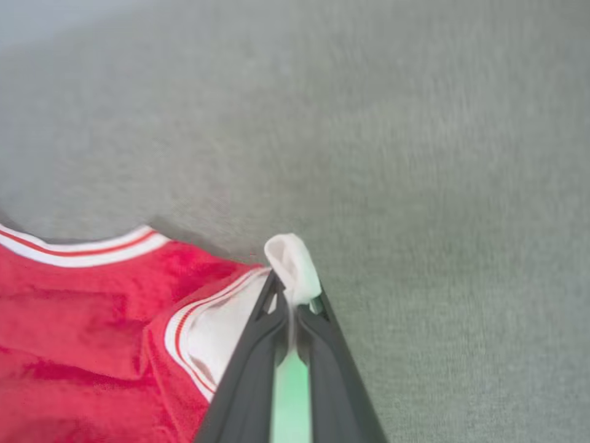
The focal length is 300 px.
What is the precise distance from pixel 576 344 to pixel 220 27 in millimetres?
303

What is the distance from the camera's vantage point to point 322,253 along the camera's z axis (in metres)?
0.183

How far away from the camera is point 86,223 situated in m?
0.204

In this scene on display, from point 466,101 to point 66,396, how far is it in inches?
11.56

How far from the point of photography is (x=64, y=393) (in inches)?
6.52

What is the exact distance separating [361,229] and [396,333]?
6.3 centimetres

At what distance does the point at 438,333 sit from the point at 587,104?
0.546 feet

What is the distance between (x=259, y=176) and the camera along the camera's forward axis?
7.59 inches

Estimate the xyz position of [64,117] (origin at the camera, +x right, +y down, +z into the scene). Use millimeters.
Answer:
(-175, -79, 222)

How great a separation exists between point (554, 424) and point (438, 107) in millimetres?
194

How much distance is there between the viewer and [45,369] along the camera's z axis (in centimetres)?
17.4

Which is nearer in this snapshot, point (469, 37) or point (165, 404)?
point (165, 404)

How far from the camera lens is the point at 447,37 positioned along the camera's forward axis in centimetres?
19.3

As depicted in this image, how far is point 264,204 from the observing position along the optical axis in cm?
19.0

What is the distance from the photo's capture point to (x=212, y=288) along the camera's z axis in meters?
0.162

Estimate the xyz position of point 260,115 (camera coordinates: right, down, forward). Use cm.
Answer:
(-2.3, -6.9, 19.9)

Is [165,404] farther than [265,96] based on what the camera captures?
No

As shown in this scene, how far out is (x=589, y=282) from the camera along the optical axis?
170 millimetres

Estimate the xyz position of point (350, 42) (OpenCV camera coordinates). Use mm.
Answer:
(37, -119, 200)

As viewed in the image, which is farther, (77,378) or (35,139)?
(35,139)

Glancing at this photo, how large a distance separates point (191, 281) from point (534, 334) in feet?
0.643
